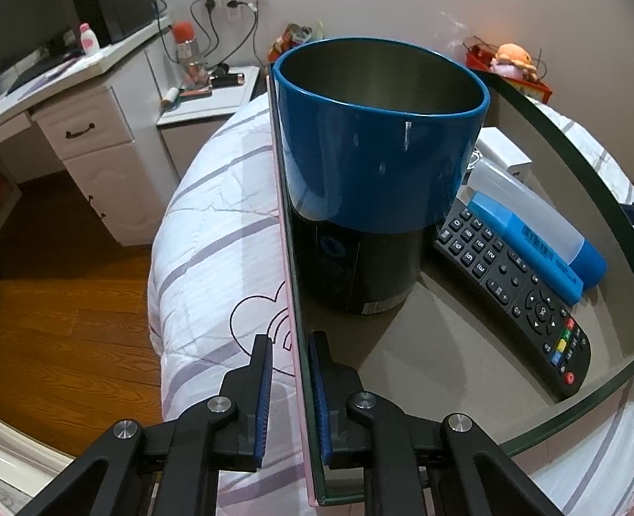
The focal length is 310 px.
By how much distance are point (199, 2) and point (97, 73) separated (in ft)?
1.827

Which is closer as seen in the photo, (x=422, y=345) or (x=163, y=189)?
(x=422, y=345)

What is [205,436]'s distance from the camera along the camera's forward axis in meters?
0.062

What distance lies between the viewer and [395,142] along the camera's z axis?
0.072 m

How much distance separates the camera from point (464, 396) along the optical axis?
13.1cm

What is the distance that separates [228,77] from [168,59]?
0.234 m

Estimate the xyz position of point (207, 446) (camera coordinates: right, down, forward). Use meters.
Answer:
(-0.025, 0.044, 0.060)

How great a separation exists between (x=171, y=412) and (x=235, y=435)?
0.093 m

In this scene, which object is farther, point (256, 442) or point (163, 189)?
point (163, 189)

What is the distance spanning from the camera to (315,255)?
124 mm

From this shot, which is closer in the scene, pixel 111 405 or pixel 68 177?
pixel 111 405

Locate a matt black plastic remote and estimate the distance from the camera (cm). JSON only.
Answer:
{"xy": [517, 295], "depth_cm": 14.5}

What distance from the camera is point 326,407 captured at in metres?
0.078

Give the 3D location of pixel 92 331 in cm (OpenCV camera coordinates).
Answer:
(-77.4, 25.8, 84.6)

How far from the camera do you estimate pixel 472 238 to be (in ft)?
0.536

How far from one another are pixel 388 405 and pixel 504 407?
0.328ft

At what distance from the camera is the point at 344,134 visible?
0.074 m

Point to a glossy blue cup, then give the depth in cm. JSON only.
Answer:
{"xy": [381, 153], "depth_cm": 7.5}

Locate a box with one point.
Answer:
(593, 174)

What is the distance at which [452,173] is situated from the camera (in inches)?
3.30
